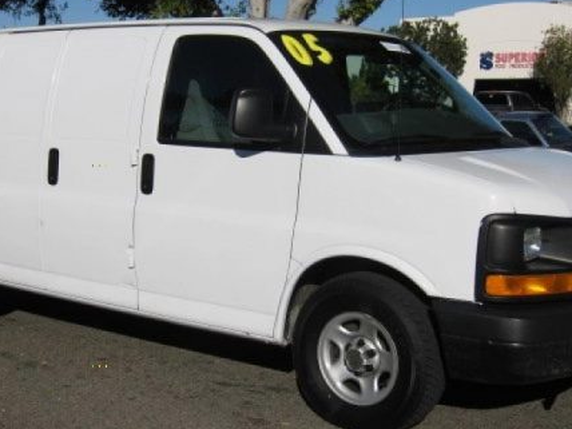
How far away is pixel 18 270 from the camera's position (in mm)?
5882

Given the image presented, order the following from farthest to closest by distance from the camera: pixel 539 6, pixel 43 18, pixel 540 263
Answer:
pixel 539 6
pixel 43 18
pixel 540 263

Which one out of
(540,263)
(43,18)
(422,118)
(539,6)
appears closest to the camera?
(540,263)

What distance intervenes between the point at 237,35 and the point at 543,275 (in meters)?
2.11

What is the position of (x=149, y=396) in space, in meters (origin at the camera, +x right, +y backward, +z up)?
(-0.77, -5.01, -1.02)

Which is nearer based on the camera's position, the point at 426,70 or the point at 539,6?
the point at 426,70

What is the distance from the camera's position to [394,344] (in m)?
4.30

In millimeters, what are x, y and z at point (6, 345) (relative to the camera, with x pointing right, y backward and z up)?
(-1894, -5993, -886)

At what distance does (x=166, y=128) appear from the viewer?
511 centimetres

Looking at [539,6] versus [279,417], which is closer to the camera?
[279,417]

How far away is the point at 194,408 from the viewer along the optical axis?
483 centimetres

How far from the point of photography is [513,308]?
13.4 feet

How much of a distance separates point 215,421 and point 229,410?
0.17 meters

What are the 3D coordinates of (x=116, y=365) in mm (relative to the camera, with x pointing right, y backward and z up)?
(-1060, -5578, -947)

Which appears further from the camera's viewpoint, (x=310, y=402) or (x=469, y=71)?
(x=469, y=71)

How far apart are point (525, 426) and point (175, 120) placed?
2515mm

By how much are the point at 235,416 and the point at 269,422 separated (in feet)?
0.65

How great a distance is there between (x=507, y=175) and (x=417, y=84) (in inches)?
47.2

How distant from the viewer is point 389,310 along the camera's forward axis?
427cm

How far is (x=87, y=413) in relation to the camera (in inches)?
186

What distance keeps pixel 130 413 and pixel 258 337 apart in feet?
2.60

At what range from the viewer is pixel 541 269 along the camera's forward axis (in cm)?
411

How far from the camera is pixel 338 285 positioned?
14.6 ft
